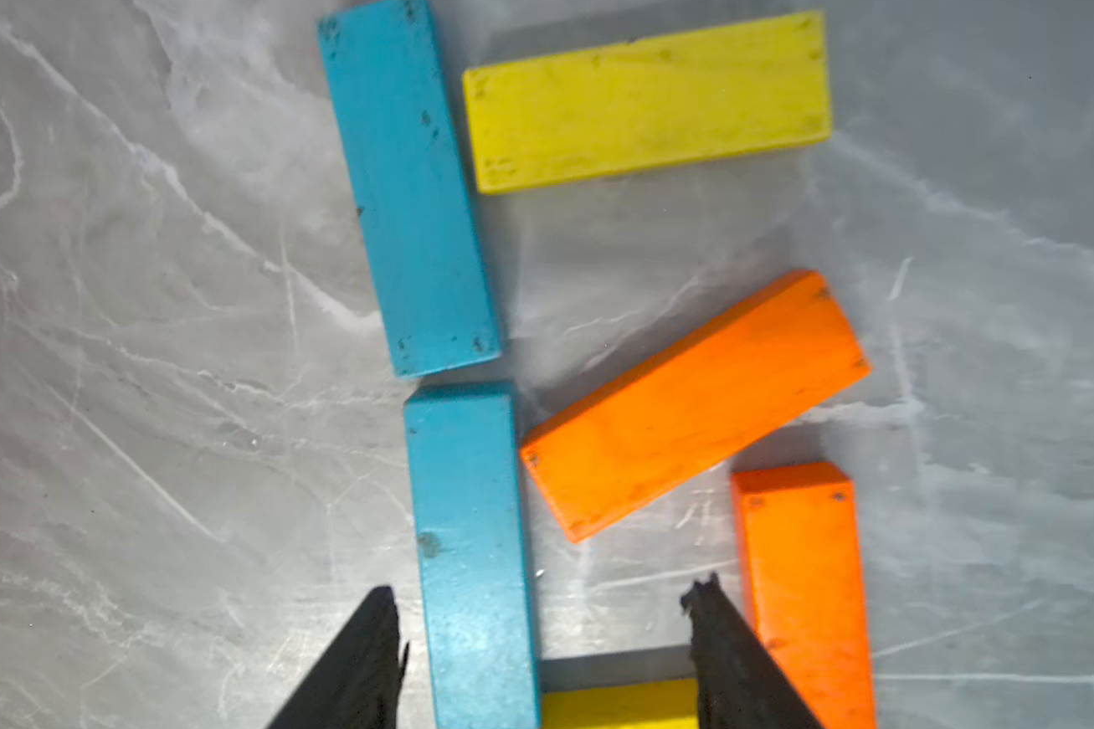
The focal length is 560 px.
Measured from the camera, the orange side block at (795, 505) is 150 mm away.
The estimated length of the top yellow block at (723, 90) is 90 mm.
